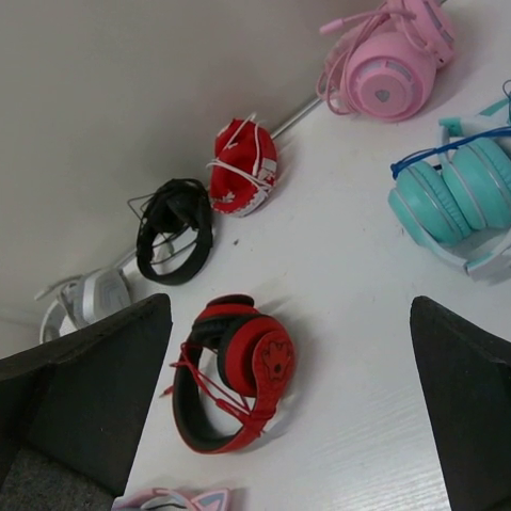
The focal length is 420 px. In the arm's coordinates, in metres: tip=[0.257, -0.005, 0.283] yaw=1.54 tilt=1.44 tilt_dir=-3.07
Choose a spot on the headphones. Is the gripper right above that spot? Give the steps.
Headphones: pixel (382, 66)
Where the gripper would land: (507, 414)
Gap right in the image ≈ -0.026 m
Gap up in the image ≈ 0.358 m
Image right, in the arm's axes = (cos(yaw), sin(yaw)) = (cos(1.54), sin(1.54)) = (0.031, 1.000)
Image up, in the arm's axes = (-sin(yaw), cos(yaw)) = (-1.000, 0.031)
Move = gap right * image right + gap up * image up = -0.026 * (0.031, 1.000) + 0.358 * (-1.000, 0.031) = (-0.359, -0.015) m
Goal = tip + move = (0.257, -0.005) + (-0.359, -0.015) = (-0.102, -0.020) m
Distance to move = sqrt((-0.359)^2 + (-0.015)^2) = 0.359 m
Lined up (within 0.02 m)? 0.359 >= 0.02, so no
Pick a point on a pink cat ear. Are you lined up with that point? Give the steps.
Pink cat ear: pixel (221, 496)
Where the gripper would land: (507, 414)
Gap right in the image ≈ -0.296 m
Gap up in the image ≈ -0.058 m
Image right, in the arm's axes = (cos(yaw), sin(yaw)) = (cos(1.54), sin(1.54)) = (0.031, 1.000)
Image up, in the arm's axes = (-sin(yaw), cos(yaw)) = (-1.000, 0.031)
Move = gap right * image right + gap up * image up = -0.296 * (0.031, 1.000) + (-0.058) * (-1.000, 0.031) = (0.049, -0.298) m
Goal = tip + move = (0.257, -0.005) + (0.049, -0.298) = (0.306, -0.303) m
Distance to move = sqrt(0.049^2 + (-0.298)^2) = 0.302 m
Lined up (within 0.02 m)? 0.302 >= 0.02, so no
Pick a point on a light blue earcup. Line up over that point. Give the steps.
Light blue earcup: pixel (485, 186)
Where the gripper would land: (507, 414)
Gap right in the image ≈ 0.041 m (measured parallel to the ground, though from here the point appears left of the landing spot)
Gap up in the image ≈ 0.167 m
Image right, in the arm's axes = (cos(yaw), sin(yaw)) = (cos(1.54), sin(1.54)) = (0.031, 1.000)
Image up, in the arm's axes = (-sin(yaw), cos(yaw)) = (-1.000, 0.031)
Move = gap right * image right + gap up * image up = 0.041 * (0.031, 1.000) + 0.167 * (-1.000, 0.031) = (-0.166, 0.046) m
Goal = tip + move = (0.257, -0.005) + (-0.166, 0.046) = (0.091, 0.041) m
Distance to move = sqrt((-0.166)^2 + 0.046^2) = 0.172 m
Already lined up (within 0.02 m)? 0.172 >= 0.02, so no
